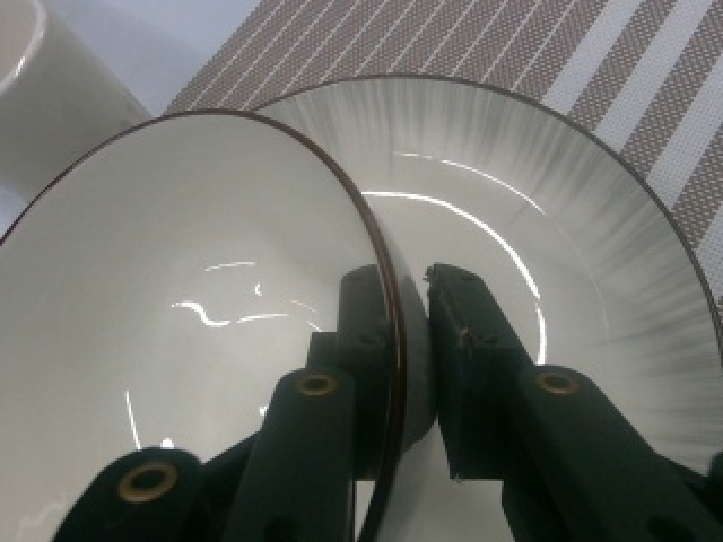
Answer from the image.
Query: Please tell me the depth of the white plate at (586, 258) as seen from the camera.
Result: Its depth is about 14.2 centimetres.
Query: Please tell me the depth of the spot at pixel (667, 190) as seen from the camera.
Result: Its depth is about 15.8 centimetres.
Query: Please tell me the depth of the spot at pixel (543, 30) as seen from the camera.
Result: Its depth is about 19.5 centimetres.
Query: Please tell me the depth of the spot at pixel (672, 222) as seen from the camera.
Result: Its depth is about 12.1 centimetres.
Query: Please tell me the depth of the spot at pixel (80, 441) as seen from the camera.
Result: Its depth is about 13.7 centimetres.
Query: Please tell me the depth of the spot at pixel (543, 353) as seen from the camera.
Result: Its depth is about 14.1 centimetres.
